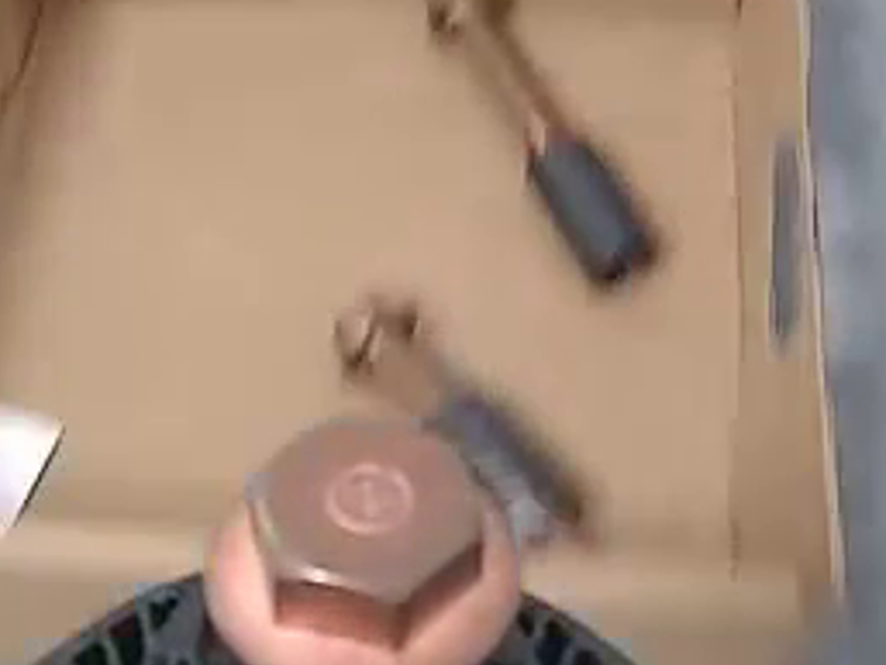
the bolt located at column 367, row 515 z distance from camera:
0.111 m
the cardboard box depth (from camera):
0.387 m
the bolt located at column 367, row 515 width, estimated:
0.016 m
